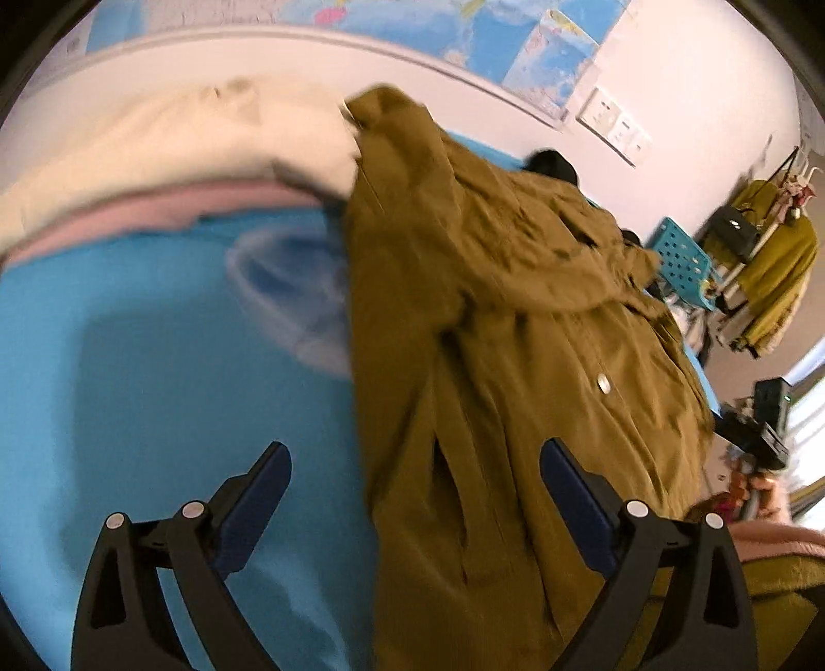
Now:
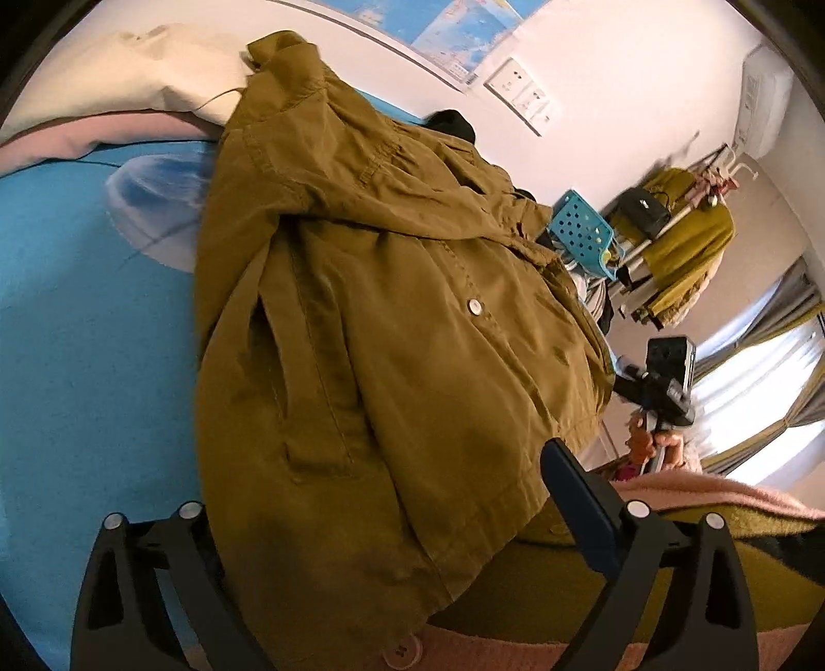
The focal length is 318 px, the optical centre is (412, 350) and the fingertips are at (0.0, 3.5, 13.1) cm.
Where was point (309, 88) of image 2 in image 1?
[432, 160]
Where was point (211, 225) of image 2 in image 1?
[361, 328]
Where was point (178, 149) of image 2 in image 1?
[295, 221]
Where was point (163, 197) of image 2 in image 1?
[296, 285]
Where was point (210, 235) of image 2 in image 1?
[363, 339]
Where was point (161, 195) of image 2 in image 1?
[292, 283]
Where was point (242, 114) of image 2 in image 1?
[366, 190]
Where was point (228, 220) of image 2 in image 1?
[380, 325]
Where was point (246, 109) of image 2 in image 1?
[370, 184]
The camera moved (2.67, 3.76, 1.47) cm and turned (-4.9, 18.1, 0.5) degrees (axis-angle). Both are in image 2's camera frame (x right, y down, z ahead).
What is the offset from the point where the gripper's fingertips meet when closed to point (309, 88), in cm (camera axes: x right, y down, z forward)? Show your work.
Same point in image 1: (432, 160)
Lens distortion: too large to triangulate
Depth by eye ~ 17.0 cm
Right of the camera ~ -7.8 cm
Down from the camera ~ -19.9 cm
Offset = (right, down, depth) - fingertips = (-7.8, -19.9, 17.0) - (0.0, 3.5, 13.1) = (-7.8, -23.4, 3.9) cm
Between the fingers? no
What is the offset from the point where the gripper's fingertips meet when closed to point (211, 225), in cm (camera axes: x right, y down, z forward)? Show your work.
Same point in image 1: (361, 328)
Lens distortion: too large to triangulate
Depth by eye ~ 12.4 cm
Right of the camera ~ -9.9 cm
Down from the camera ~ -6.1 cm
Offset = (right, down, depth) - fingertips = (-9.9, -6.1, 12.4) - (0.0, 3.5, 13.1) = (-9.9, -9.6, -0.7) cm
Between the fingers? no
